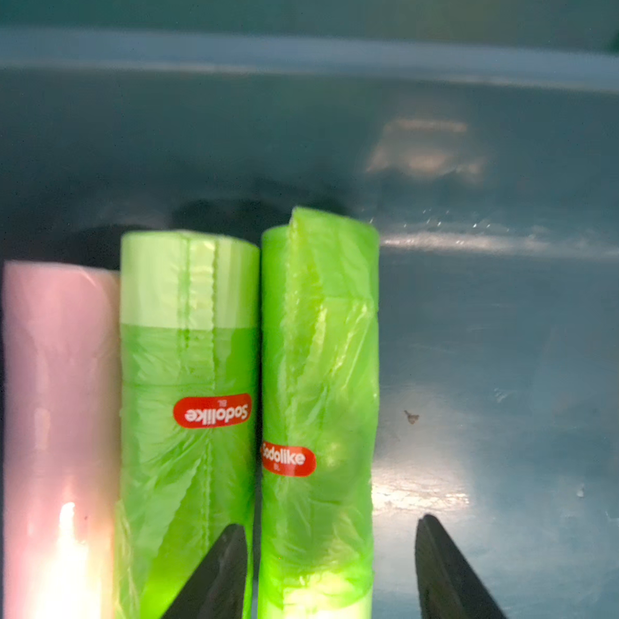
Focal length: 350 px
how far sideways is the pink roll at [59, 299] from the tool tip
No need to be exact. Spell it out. Eight centimetres left.
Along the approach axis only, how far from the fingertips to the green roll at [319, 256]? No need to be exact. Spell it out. Four centimetres.
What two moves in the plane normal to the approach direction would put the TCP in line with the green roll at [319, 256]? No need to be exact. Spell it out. Zero centimetres left and six centimetres up.
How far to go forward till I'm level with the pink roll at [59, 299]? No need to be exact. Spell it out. Four centimetres.
